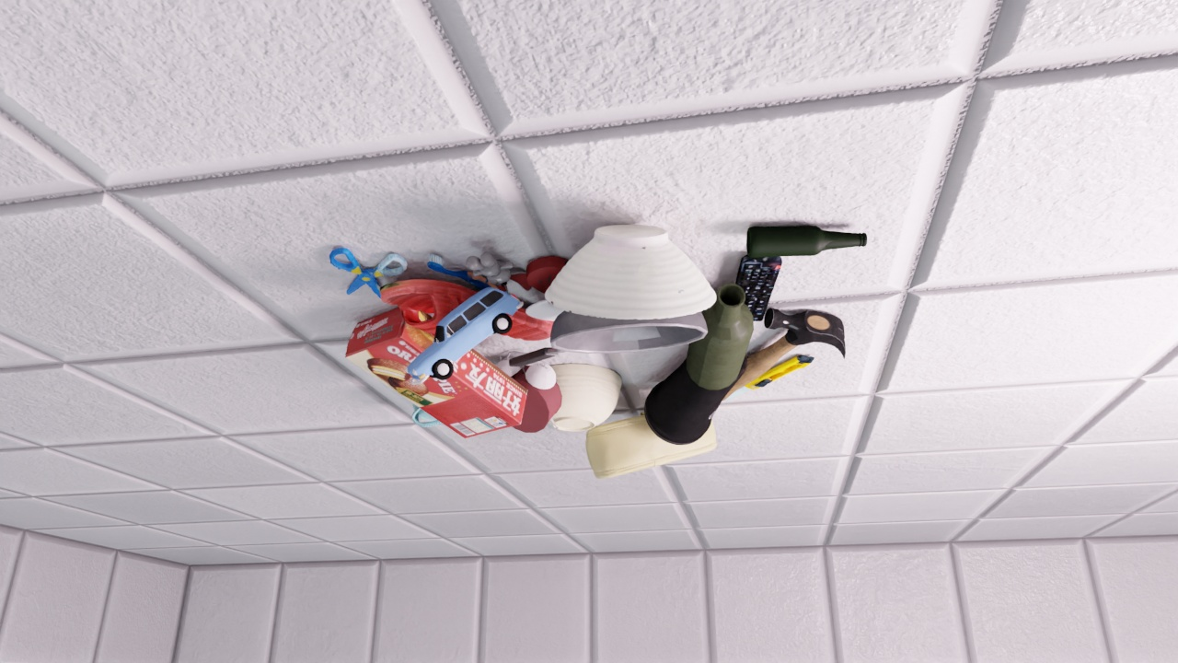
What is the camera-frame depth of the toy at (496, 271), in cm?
96.0
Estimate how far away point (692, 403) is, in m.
1.179
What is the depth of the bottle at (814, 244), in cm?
88.9
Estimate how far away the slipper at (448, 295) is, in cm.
104.3
